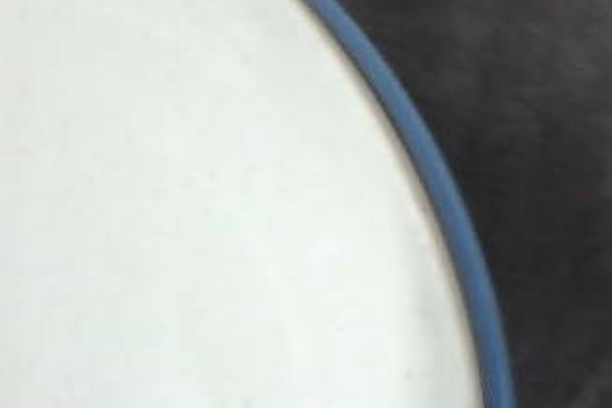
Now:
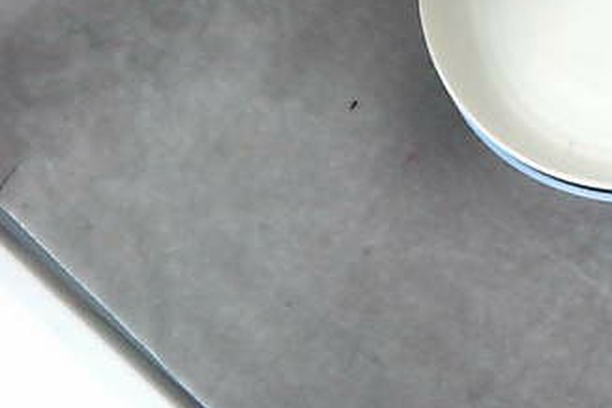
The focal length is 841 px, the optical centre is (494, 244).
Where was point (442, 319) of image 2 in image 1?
out of view
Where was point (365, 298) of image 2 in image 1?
out of view
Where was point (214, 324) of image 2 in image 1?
out of view
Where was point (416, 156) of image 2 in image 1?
out of view
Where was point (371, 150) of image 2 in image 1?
out of view
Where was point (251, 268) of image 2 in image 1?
out of view
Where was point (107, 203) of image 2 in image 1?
out of view
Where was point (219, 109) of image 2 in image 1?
out of view
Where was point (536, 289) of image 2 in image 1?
out of view
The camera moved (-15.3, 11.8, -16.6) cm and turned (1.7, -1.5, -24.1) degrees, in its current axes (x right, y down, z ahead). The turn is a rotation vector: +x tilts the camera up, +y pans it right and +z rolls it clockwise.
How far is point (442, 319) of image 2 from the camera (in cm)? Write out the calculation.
Same point in image 1: out of view, so can't triangulate
Depth by eye ≈ 35.7 cm
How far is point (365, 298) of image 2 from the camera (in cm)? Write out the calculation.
Same point in image 1: out of view, so can't triangulate
Depth by eye ≈ 37.1 cm
